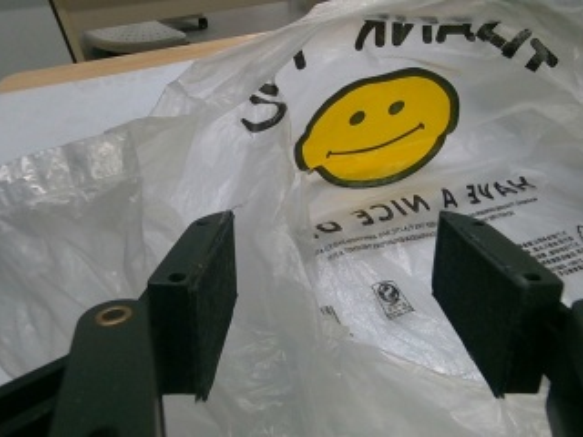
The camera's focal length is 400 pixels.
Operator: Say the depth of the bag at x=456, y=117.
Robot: 0.275 m
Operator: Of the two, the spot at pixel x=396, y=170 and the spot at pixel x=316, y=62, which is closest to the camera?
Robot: the spot at pixel x=316, y=62
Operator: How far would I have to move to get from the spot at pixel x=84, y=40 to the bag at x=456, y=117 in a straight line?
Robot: 1.421 m
